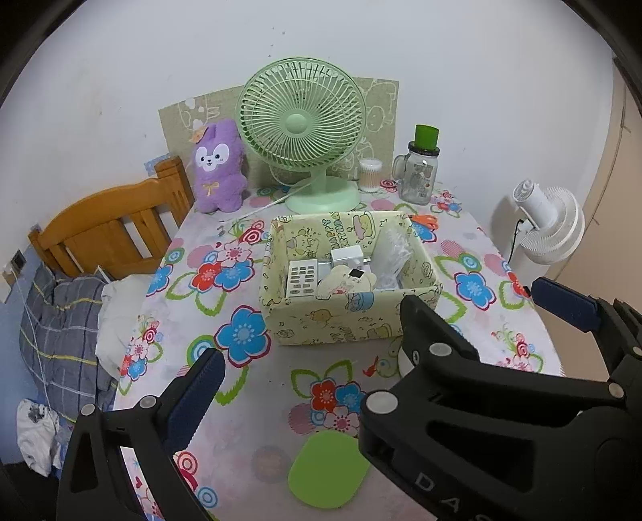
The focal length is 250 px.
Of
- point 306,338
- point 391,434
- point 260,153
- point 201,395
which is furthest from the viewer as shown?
point 260,153

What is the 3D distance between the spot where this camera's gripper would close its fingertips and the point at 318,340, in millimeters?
176

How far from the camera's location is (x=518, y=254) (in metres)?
0.93

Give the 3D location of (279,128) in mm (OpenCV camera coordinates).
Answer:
(-72, -243, 336)

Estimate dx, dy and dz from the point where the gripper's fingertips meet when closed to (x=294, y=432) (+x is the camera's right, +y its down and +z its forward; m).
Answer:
(-0.033, 0.137, 0.109)

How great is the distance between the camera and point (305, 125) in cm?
32.9

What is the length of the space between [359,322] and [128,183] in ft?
2.51

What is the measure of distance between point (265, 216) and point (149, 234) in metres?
0.45

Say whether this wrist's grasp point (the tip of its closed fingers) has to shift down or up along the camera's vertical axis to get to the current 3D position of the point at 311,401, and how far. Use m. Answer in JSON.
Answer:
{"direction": "down", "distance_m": 0.108}

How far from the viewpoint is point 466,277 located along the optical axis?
1.256 ft

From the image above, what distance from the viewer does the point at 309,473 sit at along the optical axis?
0.20 metres

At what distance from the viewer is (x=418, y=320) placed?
0.301ft

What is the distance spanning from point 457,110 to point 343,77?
420 mm

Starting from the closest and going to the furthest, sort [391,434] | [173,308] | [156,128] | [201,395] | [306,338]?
[391,434] < [201,395] < [306,338] < [173,308] < [156,128]

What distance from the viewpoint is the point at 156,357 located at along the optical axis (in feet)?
0.98

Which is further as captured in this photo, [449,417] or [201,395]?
[201,395]

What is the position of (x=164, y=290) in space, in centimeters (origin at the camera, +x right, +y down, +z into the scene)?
(-29.5, 1.9, 38.8)

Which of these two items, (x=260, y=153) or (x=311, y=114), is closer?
(x=311, y=114)

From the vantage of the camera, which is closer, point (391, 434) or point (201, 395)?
point (391, 434)

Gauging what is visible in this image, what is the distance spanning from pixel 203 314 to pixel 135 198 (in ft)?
1.66

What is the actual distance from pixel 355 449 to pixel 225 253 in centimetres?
39.6

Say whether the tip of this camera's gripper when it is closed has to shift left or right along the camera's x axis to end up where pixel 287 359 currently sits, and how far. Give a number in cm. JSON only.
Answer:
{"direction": "left", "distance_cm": 4.6}

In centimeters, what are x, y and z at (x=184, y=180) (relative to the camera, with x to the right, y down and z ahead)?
(-37.6, -26.9, 54.8)

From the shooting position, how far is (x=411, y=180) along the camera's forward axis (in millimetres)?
503

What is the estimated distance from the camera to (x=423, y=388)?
6.0 centimetres

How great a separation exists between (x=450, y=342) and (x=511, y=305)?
0.39m

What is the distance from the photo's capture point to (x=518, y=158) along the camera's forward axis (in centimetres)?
57.0
